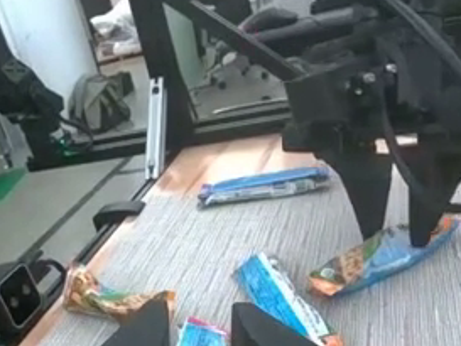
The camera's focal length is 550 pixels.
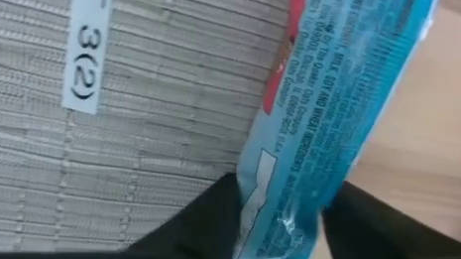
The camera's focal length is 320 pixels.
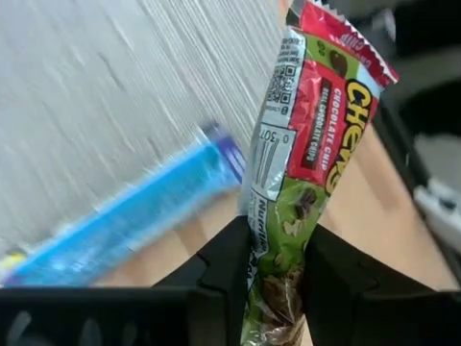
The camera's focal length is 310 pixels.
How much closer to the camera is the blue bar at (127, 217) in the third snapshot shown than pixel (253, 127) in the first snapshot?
0.602m
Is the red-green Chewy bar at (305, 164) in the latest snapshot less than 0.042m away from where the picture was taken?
no
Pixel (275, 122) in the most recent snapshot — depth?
about 0.085m
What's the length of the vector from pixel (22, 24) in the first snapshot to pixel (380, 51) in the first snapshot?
about 3.563m
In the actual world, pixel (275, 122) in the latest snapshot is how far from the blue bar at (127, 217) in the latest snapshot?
about 0.118m
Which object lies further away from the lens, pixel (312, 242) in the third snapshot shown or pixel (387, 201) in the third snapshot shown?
pixel (387, 201) in the third snapshot shown
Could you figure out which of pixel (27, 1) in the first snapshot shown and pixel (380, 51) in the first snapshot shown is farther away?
pixel (27, 1) in the first snapshot shown
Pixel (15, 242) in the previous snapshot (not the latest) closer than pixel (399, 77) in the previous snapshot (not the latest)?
no
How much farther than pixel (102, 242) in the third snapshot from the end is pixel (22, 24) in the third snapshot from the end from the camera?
about 2.932m
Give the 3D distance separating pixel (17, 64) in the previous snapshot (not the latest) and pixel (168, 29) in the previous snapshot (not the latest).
about 0.043m
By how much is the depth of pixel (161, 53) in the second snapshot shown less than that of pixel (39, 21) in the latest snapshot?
0.090m
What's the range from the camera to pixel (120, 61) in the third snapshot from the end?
about 4.254m
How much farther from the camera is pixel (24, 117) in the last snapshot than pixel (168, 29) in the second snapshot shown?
0.088m
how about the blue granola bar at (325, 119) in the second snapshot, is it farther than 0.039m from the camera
yes
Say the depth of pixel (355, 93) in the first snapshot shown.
about 0.362m
